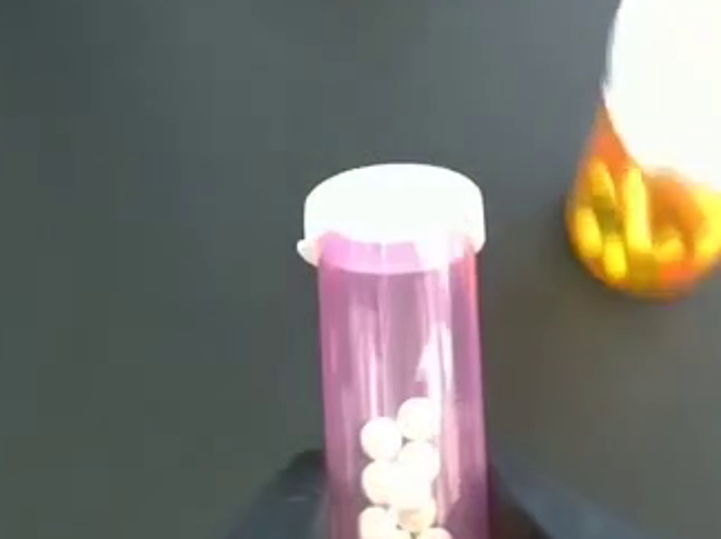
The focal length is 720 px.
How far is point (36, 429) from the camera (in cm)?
18.6
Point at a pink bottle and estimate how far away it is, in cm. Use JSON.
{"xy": [393, 216], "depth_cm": 9.5}
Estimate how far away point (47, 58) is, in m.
0.213
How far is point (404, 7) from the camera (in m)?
0.206
